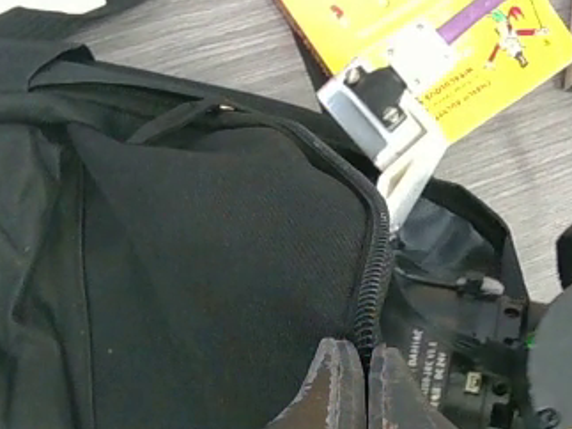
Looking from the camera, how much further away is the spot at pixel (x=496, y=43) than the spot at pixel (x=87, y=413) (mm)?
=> about 73mm
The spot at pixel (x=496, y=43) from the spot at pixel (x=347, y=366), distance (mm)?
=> about 321mm
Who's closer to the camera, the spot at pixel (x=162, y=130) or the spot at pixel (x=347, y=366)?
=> the spot at pixel (x=347, y=366)
